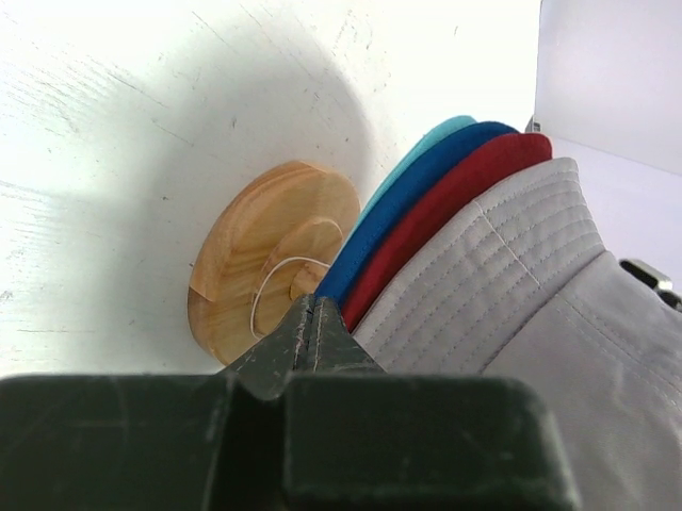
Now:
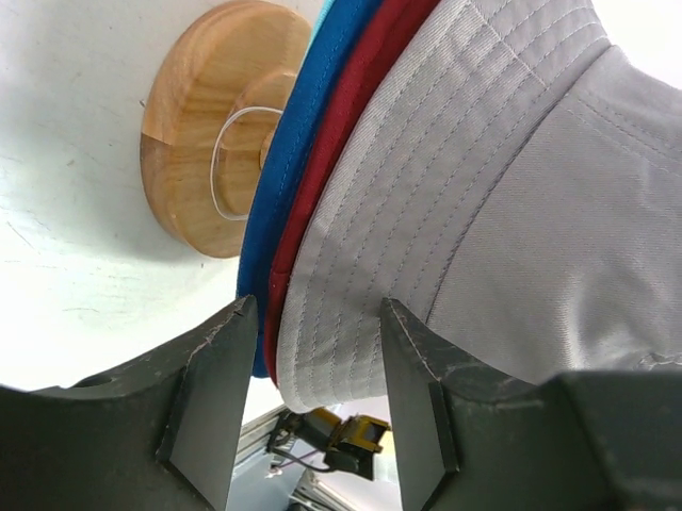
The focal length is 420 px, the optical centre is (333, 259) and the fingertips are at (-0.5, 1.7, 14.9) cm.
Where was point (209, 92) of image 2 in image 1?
[246, 255]
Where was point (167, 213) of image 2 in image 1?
[207, 347]
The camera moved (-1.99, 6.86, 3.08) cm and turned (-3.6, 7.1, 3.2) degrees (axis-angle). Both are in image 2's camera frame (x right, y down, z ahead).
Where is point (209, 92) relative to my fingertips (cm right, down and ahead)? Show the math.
In image 1: (246, 255)
Lens distortion: small
With the camera's turn undone = (246, 255) rotated by (3.6, -7.1, -3.2) degrees = (189, 234)
Disparity in y = 234 - 92 = 142 px
Pixels from centre = 234 - 259 = -25 px
Depth = (focal length * move down - pixels from centre * move ahead) / disparity = (420 * 6.86 - (-25) * 3.08) / 142 = (2881.2 - (-77)) / 142 = 2958.2 / 142 = 20.8 cm
Right of the camera = (x - centre x) * depth / focal length = (209 - 333) * 20.8 / 420 = -6.1 cm
Down from the camera = (y - centre y) * depth / focal length = (92 - 259) * 20.8 / 420 = -8.3 cm
Offset = (right, down, depth) - fingertips = (-6.1, -8.3, 20.8) - (-0.5, 1.7, 14.9) = (-5.6, -10.0, 5.9) cm
Between the fingers? no
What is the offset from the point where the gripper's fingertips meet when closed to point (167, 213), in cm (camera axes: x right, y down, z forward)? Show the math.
In image 1: (207, 347)
Lens distortion: small
With the camera's turn undone = (207, 347) rotated by (3.6, -7.1, -3.2) degrees = (154, 332)
Disparity in y = 332 - 213 = 119 px
Pixels from centre = 332 - 259 = 73 px
Depth = (focal length * move down - pixels from centre * move ahead) / disparity = (420 * 6.86 - 73 * 3.08) / 119 = (2881.2 - 224.84) / 119 = 2656.36 / 119 = 22.3 cm
Right of the camera = (x - centre x) * depth / focal length = (167 - 333) * 22.3 / 420 = -8.8 cm
Down from the camera = (y - centre y) * depth / focal length = (213 - 259) * 22.3 / 420 = -2.4 cm
Offset = (right, down, depth) - fingertips = (-8.8, -2.4, 22.3) - (-0.5, 1.7, 14.9) = (-8.3, -4.1, 7.4) cm
Between the fingers? no
